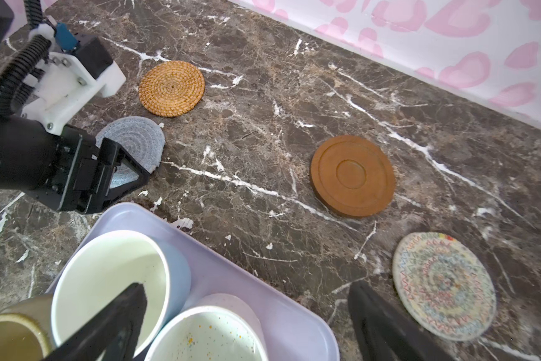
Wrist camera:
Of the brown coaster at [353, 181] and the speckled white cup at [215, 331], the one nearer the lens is the speckled white cup.
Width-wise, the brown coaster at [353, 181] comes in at 109 mm.
